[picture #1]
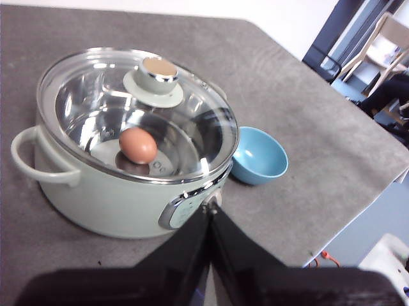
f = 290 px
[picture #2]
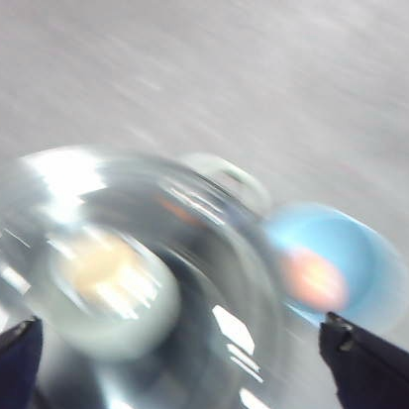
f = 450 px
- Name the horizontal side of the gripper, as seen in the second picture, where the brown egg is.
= right
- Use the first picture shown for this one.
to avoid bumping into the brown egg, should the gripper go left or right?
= right
